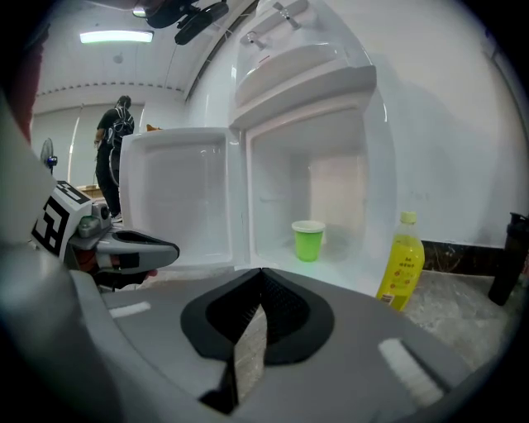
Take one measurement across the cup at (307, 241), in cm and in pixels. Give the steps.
True size ~ 5.5 cm
Edges: (295, 241), (321, 241)
Apparent size = 321 - 295 = 26 px
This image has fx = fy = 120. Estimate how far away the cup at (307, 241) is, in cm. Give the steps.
Distance = focal length * true size / apparent size = 120 * 5.5 / 26 = 25.4 cm
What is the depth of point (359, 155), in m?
0.24
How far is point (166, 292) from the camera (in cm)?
22.7
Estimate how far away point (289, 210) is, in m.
0.39
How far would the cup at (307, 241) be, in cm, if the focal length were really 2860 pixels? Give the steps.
Distance = focal length * true size / apparent size = 2860 * 5.5 / 26 = 605.0 cm
